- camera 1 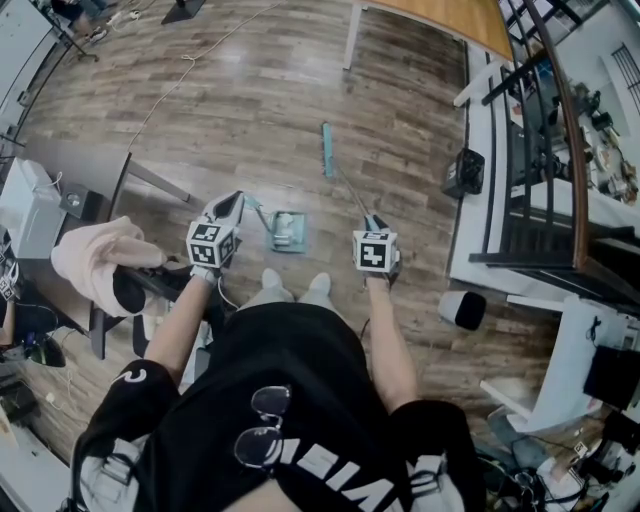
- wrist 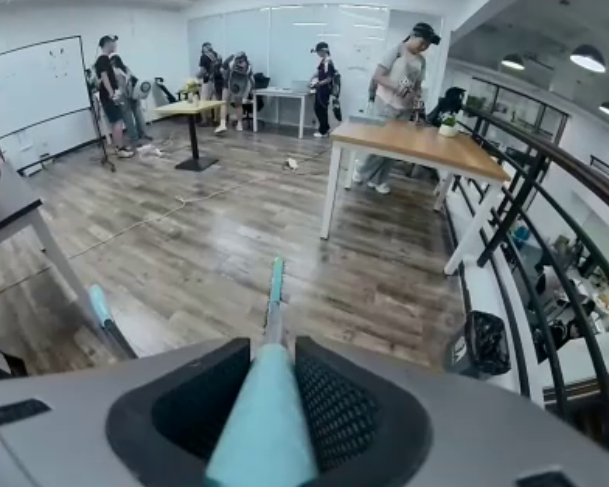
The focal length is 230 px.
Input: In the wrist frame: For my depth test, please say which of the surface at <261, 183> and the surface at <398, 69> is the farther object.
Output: The surface at <261, 183>
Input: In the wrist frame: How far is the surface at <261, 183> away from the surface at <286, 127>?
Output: 2.51 m
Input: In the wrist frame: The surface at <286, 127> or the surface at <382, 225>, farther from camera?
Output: The surface at <286, 127>
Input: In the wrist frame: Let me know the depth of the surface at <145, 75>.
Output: 3.48 m
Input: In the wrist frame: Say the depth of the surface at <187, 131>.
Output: 3.70 m
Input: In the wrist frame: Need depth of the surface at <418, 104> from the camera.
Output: 1.71 m
